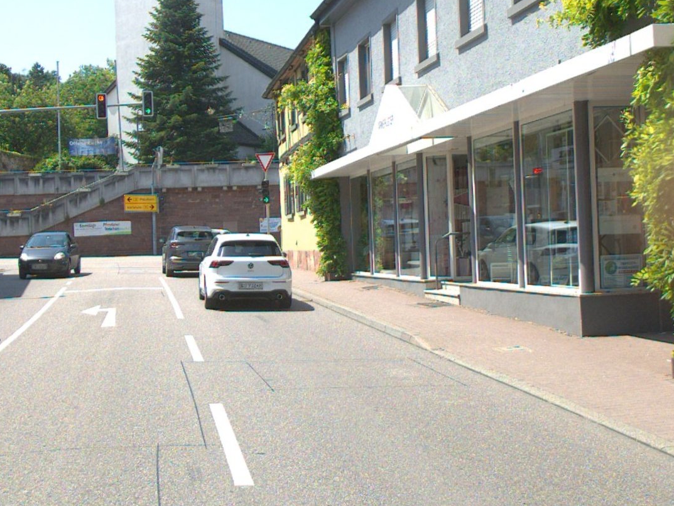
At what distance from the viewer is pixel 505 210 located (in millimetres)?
17567

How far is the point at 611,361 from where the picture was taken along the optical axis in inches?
436

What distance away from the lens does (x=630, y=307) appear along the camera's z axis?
1351 cm

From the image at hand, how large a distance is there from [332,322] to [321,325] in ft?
2.06

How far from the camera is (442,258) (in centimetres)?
2059

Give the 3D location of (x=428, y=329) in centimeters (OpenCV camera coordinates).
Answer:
(131, 105, 1484)

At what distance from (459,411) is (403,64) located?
13.1m

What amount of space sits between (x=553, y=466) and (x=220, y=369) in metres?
5.33

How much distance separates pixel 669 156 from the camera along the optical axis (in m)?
9.51

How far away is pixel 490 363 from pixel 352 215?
49.5 ft

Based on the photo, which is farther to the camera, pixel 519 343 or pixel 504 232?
pixel 504 232

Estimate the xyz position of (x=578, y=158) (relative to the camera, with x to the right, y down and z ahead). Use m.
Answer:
(3.21, -1.20, 13.67)

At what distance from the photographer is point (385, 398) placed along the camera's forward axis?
9646 millimetres

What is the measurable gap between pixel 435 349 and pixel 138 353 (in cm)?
383

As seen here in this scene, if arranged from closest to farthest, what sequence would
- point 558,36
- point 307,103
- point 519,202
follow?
point 558,36 < point 519,202 < point 307,103

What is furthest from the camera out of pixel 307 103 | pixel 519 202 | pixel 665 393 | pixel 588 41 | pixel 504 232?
pixel 307 103

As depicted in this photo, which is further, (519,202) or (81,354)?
(519,202)

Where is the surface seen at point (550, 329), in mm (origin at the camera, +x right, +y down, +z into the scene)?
(2884, 992, 13930)

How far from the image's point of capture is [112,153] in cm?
6894

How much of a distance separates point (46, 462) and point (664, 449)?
4309mm

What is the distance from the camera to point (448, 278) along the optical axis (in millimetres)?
20112

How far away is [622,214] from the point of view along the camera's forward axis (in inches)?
538

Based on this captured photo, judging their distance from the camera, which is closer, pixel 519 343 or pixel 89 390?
pixel 89 390
